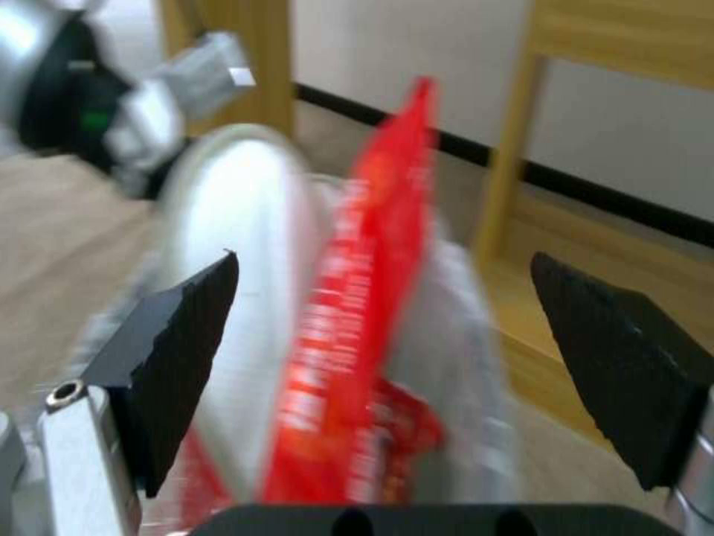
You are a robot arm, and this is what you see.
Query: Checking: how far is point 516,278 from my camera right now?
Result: Somewhere near 62.6 centimetres.
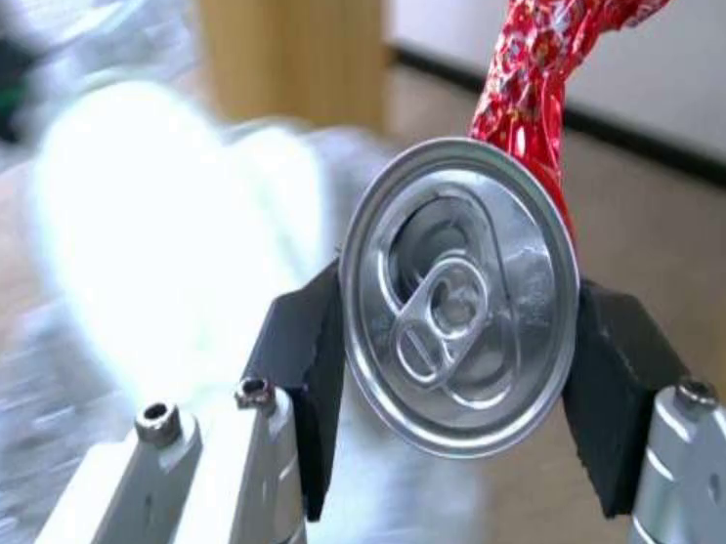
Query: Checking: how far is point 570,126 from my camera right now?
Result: Somewhere near 98.3 centimetres.
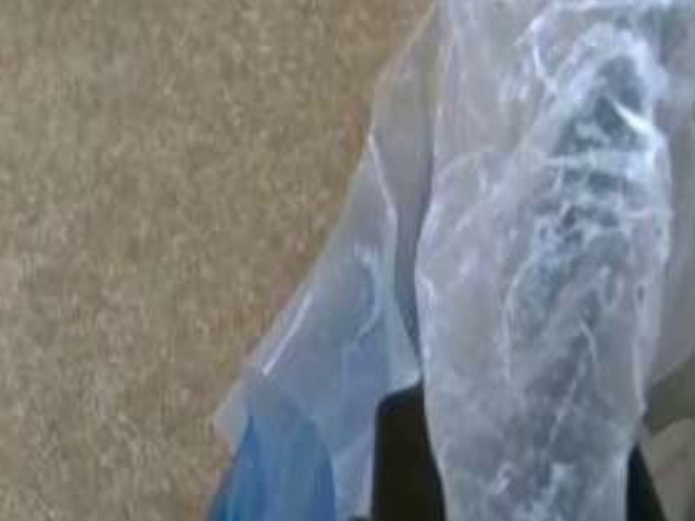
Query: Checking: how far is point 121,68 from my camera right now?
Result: Somewhere near 43.3 centimetres.
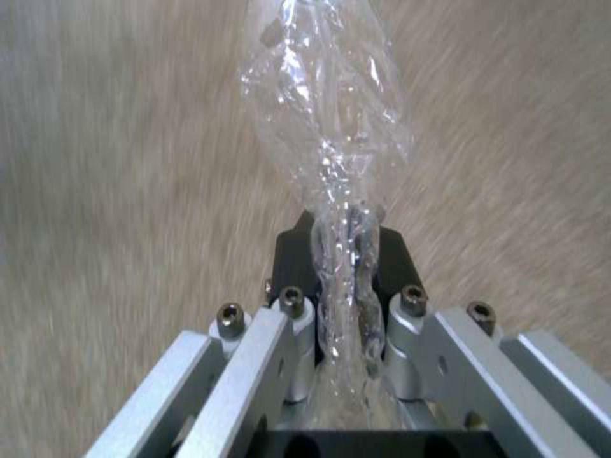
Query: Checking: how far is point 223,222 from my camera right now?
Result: Somewhere near 20.2 centimetres.
